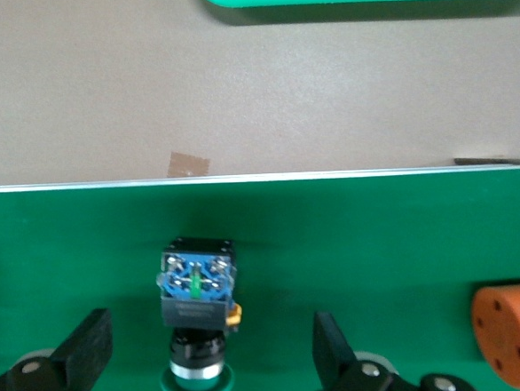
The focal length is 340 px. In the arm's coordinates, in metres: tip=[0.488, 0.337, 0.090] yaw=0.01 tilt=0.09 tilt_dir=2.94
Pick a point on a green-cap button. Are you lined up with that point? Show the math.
Green-cap button: pixel (198, 321)
Where the gripper would land: (216, 315)
Gap right in the image: about -0.010 m
Gap up in the image: about -0.003 m
Image right, in the arm's axes = (cos(yaw), sin(yaw)) = (cos(0.01), sin(0.01)) = (1.000, 0.010)
Image up, in the arm's axes = (-sin(yaw), cos(yaw)) = (-0.010, 1.000)
Move = gap right * image right + gap up * image up = -0.010 * (1.000, 0.010) + (-0.003) * (-0.010, 1.000) = (-0.010, -0.003) m
Target = tip + move = (0.488, 0.337) + (-0.010, -0.003) = (0.478, 0.334) m
Distance to move = sqrt((-0.010)^2 + (-0.003)^2) = 0.010 m
Lined up (within 0.02 m)? 0.010 < 0.02, so yes
